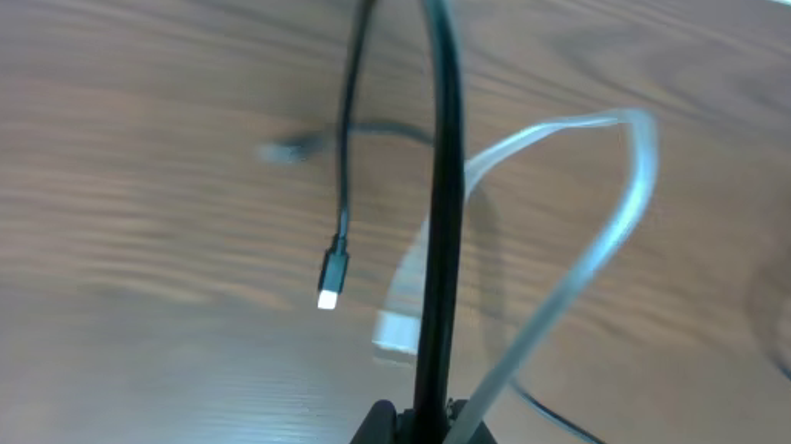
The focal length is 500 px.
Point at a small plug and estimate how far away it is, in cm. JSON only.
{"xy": [337, 258], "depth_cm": 37.1}
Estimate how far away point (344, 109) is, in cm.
38.6
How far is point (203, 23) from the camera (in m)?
0.37
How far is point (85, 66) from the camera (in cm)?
35.1
